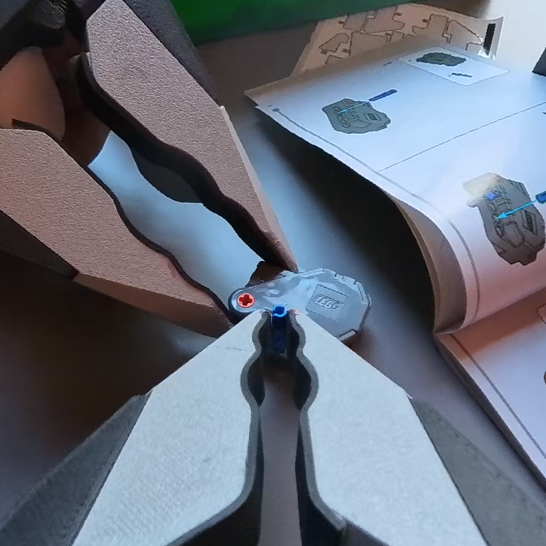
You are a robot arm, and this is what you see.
Of pixel (426, 72) and pixel (539, 108), which has the smaller depth? pixel (539, 108)
How far do you reckon pixel (426, 72) is from pixel (525, 121)? Don't use digits. seventy millimetres
Estimate the distance that separates pixel (539, 108) and pixel (309, 135). Don't use digits. one hundred five millimetres
what depth is pixel (525, 121) at
Don't use digits. two hundred six millimetres
Which is nearer to us in this shot, pixel (474, 21) or pixel (309, 135)? pixel (309, 135)
What is the distance between the camera and pixel (69, 77)? Don't use digits. one hundred sixty-three millimetres
How far into the scene is pixel (499, 307), counting from the camera? Don't use digits. one hundred sixty-seven millimetres
